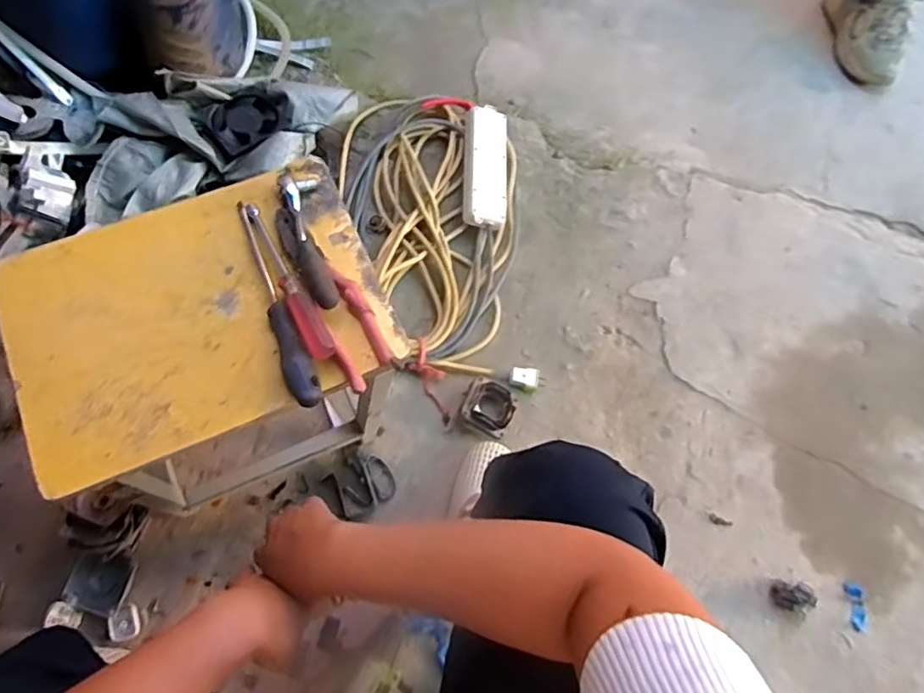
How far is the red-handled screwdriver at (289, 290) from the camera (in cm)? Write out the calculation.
Edges: (241, 204), (329, 358)
Actual span across the view: about 16.6 cm
Apparent span = sqrt((329 - 241)^2 + (358 - 204)^2) = 177 px
Focal length: about 600 px
Depth = focal length * actual span / apparent span = 600 * 16.6 / 177 = 56.3 cm
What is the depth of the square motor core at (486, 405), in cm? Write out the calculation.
Edges: (498, 382), (477, 432)
Actual span across the view: about 9.0 cm
Apparent span = sqrt((498 - 477)^2 + (432 - 382)^2) = 54 px
Depth = focal length * actual span / apparent span = 600 * 9.0 / 54 = 100.0 cm
